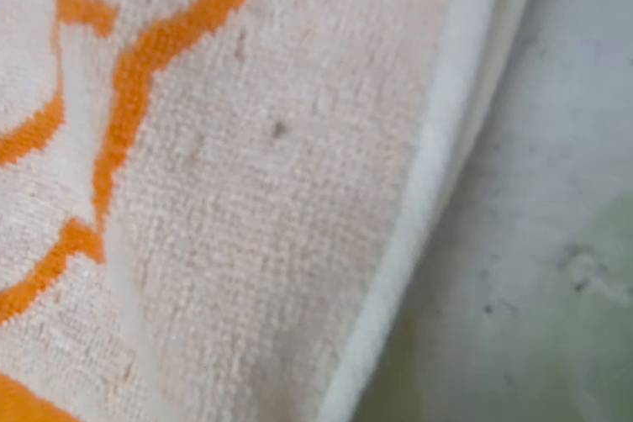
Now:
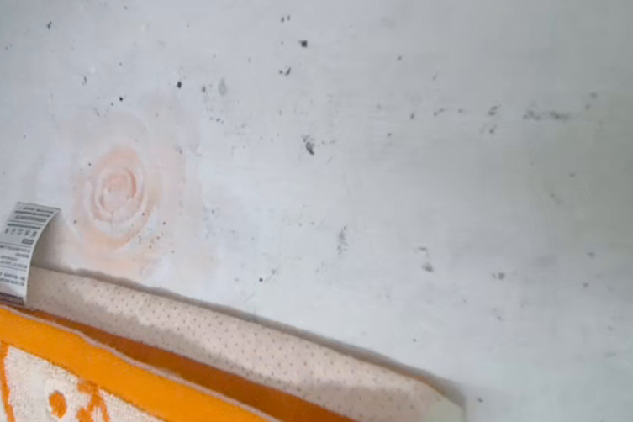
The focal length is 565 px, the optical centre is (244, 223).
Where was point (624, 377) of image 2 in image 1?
out of view
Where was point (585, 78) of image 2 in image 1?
out of view
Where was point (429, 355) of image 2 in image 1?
out of view
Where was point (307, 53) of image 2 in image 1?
out of view
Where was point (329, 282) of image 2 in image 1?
out of view
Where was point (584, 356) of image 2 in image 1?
out of view
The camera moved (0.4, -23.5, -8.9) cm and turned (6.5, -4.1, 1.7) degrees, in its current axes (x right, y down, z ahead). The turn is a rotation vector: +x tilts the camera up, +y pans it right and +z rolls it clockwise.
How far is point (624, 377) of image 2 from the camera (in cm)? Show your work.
Same point in image 1: out of view, so can't triangulate
Depth by eye ~ 13.7 cm
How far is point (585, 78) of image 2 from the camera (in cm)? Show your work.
Same point in image 1: out of view, so can't triangulate
Depth by eye ~ 14.0 cm
